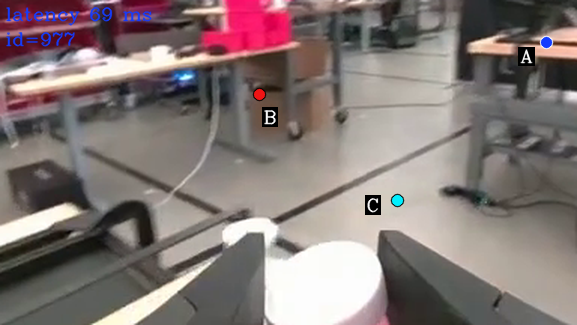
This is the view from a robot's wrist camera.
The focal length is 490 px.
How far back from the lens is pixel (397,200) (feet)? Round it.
around 9 ft

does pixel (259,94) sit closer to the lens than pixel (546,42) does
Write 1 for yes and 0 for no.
0

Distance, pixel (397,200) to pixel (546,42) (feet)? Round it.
around 3 ft

